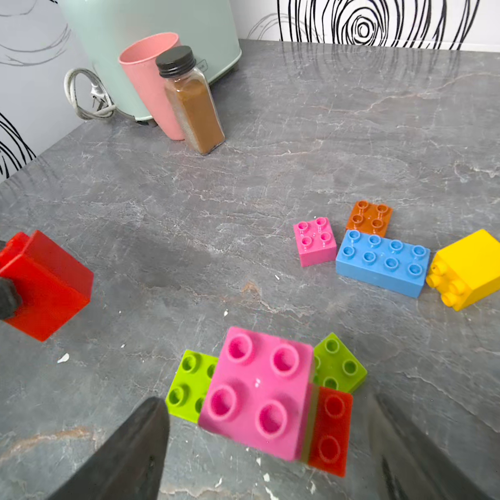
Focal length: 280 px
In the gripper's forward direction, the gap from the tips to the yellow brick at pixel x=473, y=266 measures 10 cm.
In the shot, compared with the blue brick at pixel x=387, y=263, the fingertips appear lower.
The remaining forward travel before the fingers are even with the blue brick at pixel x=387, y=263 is 12 cm.
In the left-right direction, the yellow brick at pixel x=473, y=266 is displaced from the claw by 14 cm to the right.
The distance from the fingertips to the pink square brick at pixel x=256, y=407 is 1 cm.
